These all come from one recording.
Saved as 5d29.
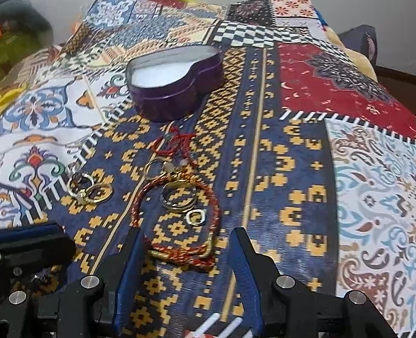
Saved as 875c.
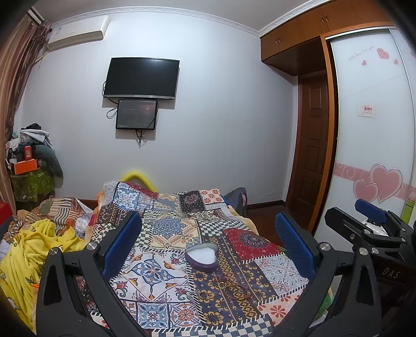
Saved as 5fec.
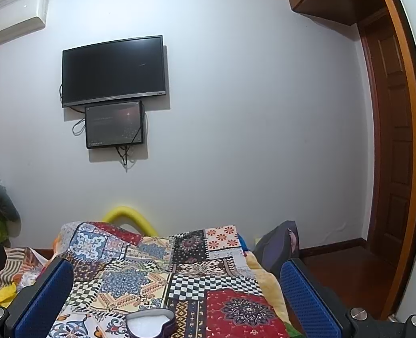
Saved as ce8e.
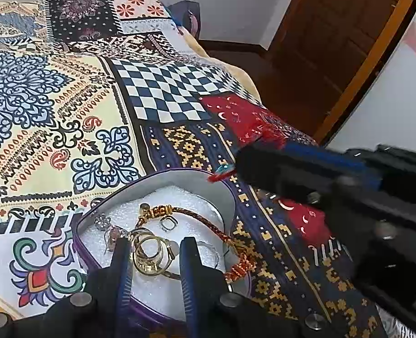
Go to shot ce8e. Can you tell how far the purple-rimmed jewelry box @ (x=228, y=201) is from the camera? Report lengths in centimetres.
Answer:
approximately 17.1 centimeters
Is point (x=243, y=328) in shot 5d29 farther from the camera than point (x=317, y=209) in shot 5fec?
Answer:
no
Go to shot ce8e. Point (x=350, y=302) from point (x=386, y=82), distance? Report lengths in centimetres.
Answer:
approximately 103.5 centimeters
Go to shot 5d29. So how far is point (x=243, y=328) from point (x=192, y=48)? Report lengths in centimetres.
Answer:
approximately 25.0 centimeters
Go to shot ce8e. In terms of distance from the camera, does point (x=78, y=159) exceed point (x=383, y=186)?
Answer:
yes
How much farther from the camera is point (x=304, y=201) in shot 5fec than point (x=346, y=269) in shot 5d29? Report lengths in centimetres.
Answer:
168.1 centimeters
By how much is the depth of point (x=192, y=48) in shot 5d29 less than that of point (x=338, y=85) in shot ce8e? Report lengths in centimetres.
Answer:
133.9 centimeters
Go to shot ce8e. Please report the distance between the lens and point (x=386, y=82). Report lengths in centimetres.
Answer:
approximately 89.7 centimeters
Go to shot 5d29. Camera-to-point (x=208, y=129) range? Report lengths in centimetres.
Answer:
approximately 18.4 centimeters
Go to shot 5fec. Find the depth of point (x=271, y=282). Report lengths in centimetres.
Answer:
approximately 66.9 centimeters
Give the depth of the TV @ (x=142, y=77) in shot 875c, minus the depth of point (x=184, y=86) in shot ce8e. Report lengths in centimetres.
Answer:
93.2 centimeters
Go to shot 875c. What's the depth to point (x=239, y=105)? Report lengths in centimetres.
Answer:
approximately 170.4 centimeters
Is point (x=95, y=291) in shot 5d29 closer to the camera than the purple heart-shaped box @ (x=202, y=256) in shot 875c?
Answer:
yes
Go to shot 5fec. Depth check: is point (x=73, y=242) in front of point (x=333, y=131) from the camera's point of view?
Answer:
yes
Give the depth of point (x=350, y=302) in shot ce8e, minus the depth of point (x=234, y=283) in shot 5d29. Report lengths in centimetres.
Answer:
7.1 centimeters
